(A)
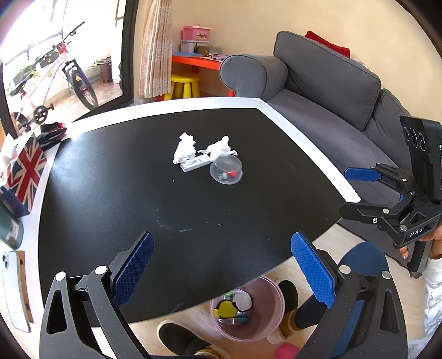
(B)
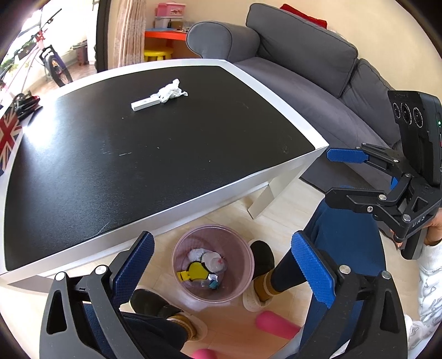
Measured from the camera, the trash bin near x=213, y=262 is 55.6 cm away.
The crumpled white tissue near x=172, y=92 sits 28.8 cm from the camera.
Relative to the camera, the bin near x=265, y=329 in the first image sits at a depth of 35.3 cm.
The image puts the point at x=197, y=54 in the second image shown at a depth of 59.9 cm.
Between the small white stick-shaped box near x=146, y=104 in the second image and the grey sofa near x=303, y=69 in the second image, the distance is 107.8 cm.
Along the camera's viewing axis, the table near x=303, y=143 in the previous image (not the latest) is 45.8 cm out.
